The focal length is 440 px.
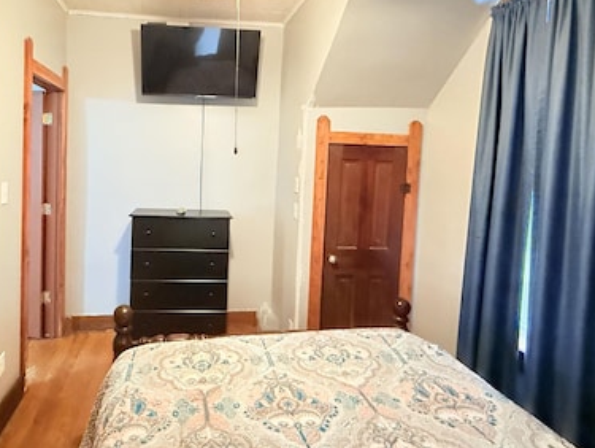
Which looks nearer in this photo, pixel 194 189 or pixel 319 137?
pixel 319 137

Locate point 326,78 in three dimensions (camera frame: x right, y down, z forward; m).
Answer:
(0.17, -0.94, 2.78)

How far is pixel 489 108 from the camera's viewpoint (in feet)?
7.69

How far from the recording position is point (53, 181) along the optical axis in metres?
3.07

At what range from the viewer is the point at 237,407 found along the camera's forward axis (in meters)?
1.52

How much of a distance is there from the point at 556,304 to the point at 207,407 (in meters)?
1.48

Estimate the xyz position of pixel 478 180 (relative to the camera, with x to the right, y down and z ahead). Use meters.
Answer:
(0.90, -0.24, 2.41)

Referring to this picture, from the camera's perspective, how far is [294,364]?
1.84 meters

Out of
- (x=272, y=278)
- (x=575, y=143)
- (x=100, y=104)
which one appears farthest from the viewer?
(x=272, y=278)

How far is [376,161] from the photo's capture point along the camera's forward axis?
10.3 feet

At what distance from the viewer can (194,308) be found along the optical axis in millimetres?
3320

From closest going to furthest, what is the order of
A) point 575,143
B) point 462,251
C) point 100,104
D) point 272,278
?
point 575,143 → point 462,251 → point 100,104 → point 272,278

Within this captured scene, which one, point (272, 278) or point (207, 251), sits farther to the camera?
point (272, 278)

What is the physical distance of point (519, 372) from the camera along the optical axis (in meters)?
2.26

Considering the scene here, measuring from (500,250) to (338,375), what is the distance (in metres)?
1.03

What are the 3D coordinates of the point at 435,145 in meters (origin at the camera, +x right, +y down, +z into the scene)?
(0.88, -0.53, 3.01)

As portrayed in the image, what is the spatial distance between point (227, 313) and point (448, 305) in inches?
68.3

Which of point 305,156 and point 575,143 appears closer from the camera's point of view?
point 575,143

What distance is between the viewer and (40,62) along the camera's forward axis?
250 centimetres

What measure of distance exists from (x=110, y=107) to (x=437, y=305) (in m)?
2.82

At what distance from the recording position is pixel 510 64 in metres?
2.22

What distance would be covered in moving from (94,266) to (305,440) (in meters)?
2.73

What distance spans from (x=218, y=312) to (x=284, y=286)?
0.55 metres
